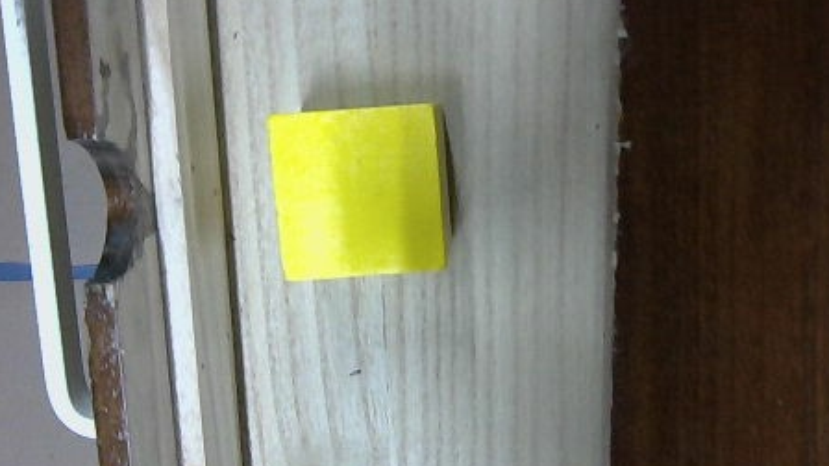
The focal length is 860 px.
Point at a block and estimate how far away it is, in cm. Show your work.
Location: (359, 174)
Edges: (274, 198), (446, 185)
Size in pixels = √((446 - 274)² + (198 - 185)²) = 172 px
Real size ≈ 5.0 cm
Depth = focal length × real size / size in pixels = 860 × 5.0 / 172 = 25.0 cm
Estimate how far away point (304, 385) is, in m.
0.312
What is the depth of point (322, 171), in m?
0.250
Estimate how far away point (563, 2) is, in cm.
29.1
